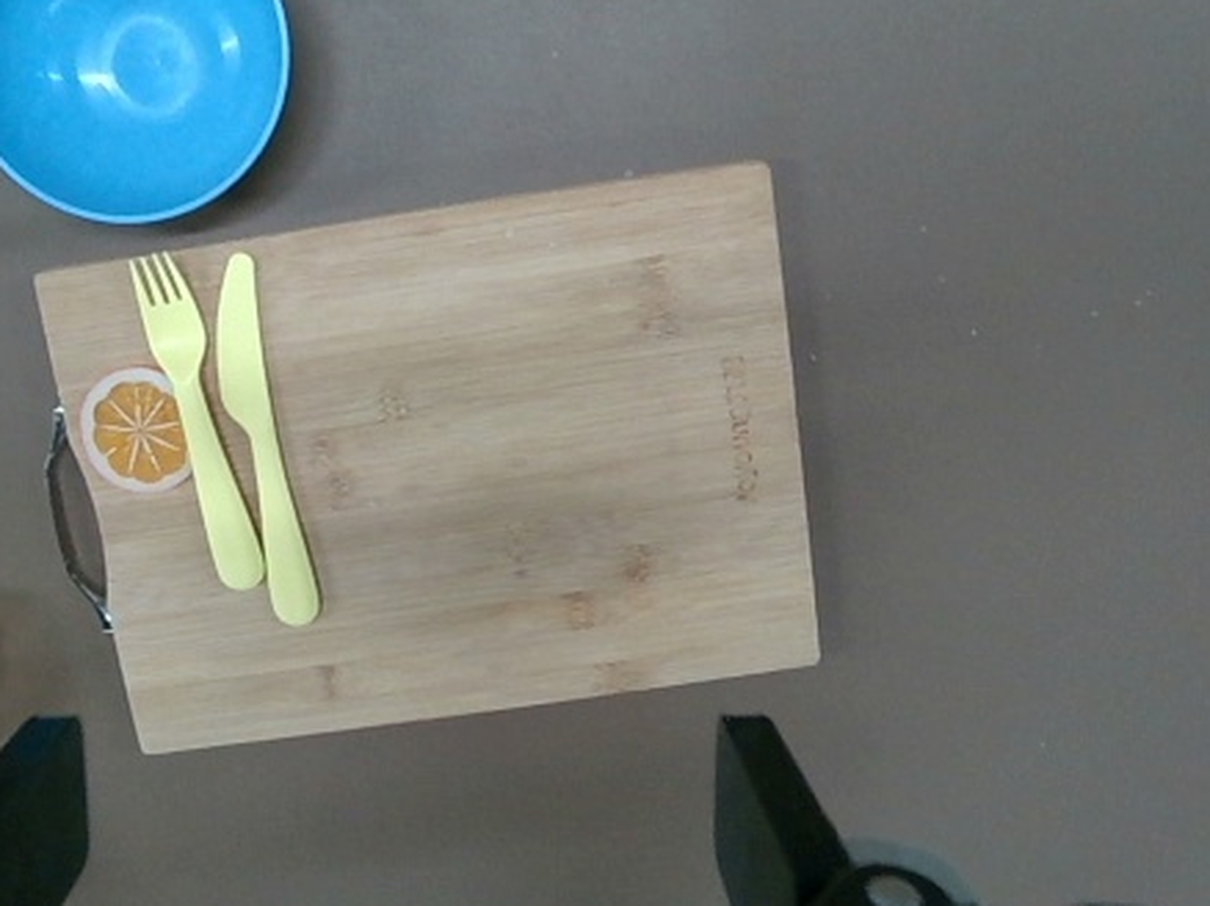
### 0.8 inches wide hole, the orange at pixel (133, 435) pass or not
No.

### From the camera, how far is the yellow utensil at pixel (164, 296)? Roughly is fine.
By my estimate, the yellow utensil at pixel (164, 296) is 19 inches from the camera.

